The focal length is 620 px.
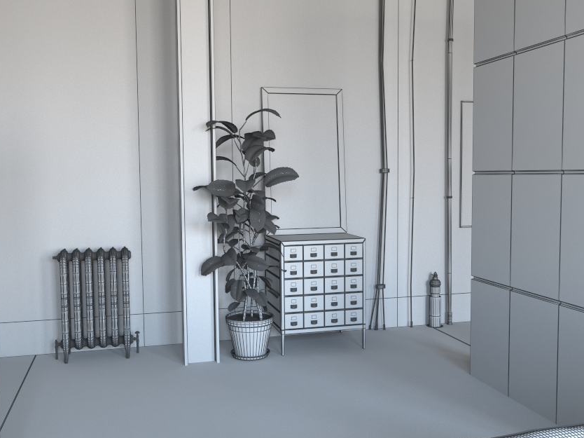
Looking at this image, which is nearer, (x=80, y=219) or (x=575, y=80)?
(x=575, y=80)

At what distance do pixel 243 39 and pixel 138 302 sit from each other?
2.67 metres

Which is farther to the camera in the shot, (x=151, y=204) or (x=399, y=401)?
(x=151, y=204)

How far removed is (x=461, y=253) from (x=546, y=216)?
2.68 meters

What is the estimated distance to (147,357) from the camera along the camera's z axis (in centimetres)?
550

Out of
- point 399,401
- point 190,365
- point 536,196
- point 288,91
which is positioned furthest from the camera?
point 288,91

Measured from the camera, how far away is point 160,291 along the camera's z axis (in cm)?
585

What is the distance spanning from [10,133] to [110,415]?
2.73m

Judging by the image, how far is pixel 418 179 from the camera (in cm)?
648

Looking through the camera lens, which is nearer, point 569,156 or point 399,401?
point 569,156

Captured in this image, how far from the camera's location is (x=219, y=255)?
19.6 feet

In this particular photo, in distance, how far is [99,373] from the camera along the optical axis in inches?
199

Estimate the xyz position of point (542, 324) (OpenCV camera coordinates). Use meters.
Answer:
(1.64, 0.69, 4.10)

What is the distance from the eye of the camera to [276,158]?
598cm

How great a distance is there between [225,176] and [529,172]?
283 centimetres

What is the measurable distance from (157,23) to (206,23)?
76 cm

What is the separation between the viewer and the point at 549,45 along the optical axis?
3.96 meters

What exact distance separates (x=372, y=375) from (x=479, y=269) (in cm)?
119

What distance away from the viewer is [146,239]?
579 centimetres

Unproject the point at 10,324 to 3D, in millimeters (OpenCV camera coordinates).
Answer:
(-2519, 941, 5521)

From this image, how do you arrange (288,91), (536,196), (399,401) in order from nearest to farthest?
(536,196)
(399,401)
(288,91)

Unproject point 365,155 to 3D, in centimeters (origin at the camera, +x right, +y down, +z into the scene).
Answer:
(75, -64, 631)

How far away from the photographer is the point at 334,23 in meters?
6.13
